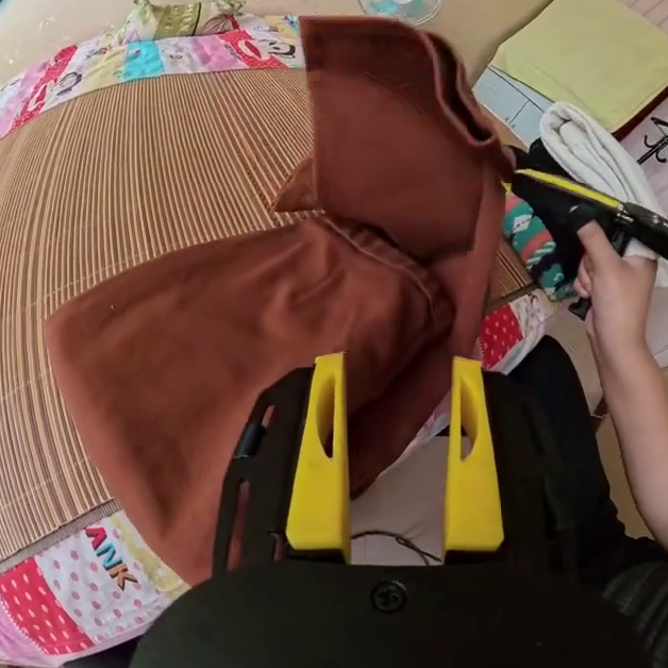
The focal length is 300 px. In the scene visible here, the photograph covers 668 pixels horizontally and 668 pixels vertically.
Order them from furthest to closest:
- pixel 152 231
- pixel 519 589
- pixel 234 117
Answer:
pixel 234 117, pixel 152 231, pixel 519 589

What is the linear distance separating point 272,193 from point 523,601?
0.518 meters

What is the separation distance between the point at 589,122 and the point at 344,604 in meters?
0.713

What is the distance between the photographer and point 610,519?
0.258m

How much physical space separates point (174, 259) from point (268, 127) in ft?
1.323

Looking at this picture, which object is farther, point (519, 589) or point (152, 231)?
point (152, 231)

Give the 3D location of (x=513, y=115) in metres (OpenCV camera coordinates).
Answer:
(1.220, -1.709, 1.660)

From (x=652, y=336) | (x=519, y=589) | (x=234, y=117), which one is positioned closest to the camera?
(x=519, y=589)

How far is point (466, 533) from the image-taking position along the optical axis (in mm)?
55

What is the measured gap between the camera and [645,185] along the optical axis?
0.956 ft

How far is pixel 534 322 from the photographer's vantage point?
473 mm

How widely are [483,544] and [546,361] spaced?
1.773 ft

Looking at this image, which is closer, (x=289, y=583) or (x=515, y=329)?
(x=289, y=583)

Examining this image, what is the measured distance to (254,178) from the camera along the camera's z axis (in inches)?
18.11

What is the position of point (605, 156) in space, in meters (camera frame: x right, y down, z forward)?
(0.456, -0.343, 0.337)

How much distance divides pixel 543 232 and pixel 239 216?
55.8 cm

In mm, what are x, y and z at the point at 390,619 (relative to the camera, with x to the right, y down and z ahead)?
(7, 50, 37)

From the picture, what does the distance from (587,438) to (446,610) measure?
1.737 feet

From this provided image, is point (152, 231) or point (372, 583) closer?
point (372, 583)

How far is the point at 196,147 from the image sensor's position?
46.3 centimetres

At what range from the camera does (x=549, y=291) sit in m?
0.500

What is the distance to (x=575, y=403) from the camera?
399 mm

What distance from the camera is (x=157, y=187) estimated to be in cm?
40.0
